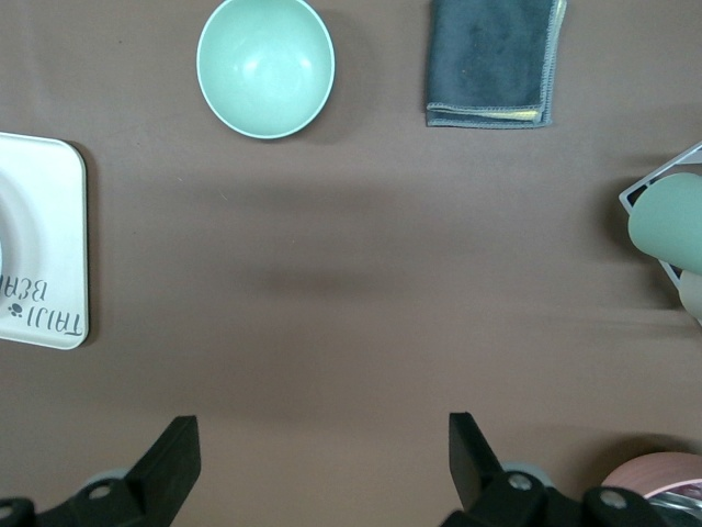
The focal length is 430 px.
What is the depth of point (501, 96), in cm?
42.1
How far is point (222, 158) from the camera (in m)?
0.481
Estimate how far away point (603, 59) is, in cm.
41.2
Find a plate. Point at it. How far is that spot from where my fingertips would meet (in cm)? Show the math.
Where the fingertips would meet: at (325, 419), depth ≈ 16.4 cm
Plate: at (42, 170), depth ≈ 50.6 cm
Ahead = object depth − fingertip depth = 50.6 − 16.4 = 34.2 cm
Right of the fingertips ≈ -36.4 cm
Down from the fingertips ≈ -17.4 cm
Straight-line distance = √(ahead² + right² + down²) = √(34.2² + (-36.4)² + (-17.4)²) = 52.9 cm
